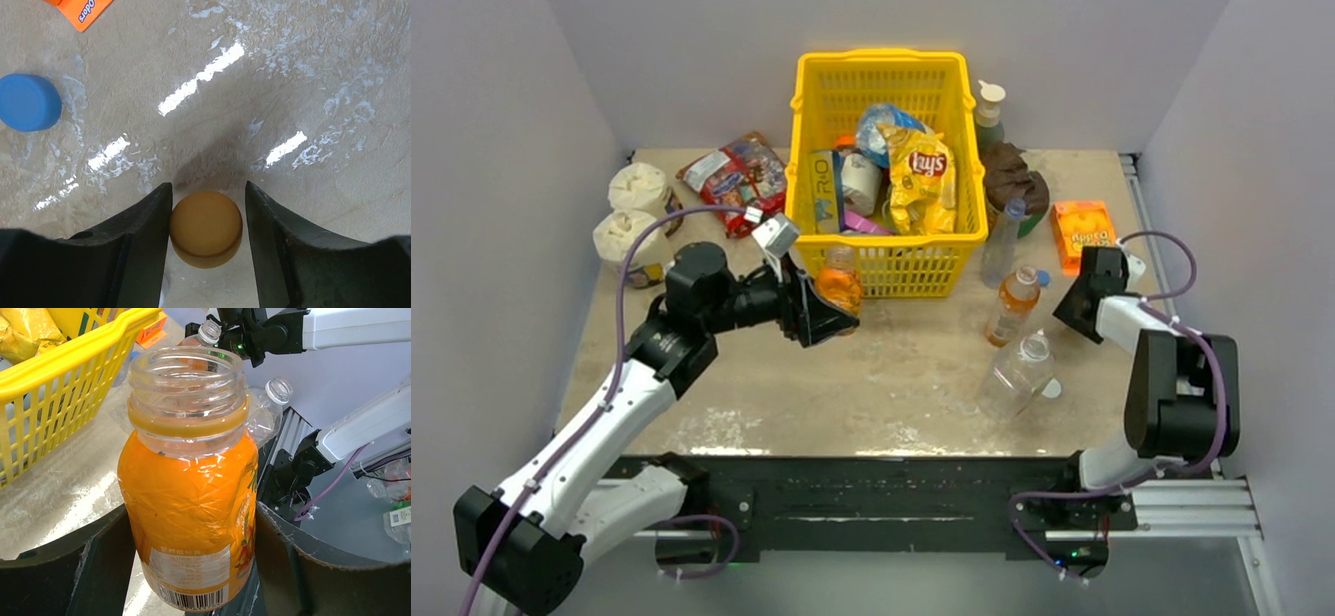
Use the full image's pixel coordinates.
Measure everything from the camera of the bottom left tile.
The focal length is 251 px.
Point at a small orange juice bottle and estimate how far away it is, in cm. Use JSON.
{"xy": [186, 487], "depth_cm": 8.0}
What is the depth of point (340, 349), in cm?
61.9
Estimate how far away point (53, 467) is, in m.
0.366
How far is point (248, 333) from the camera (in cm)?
41.0
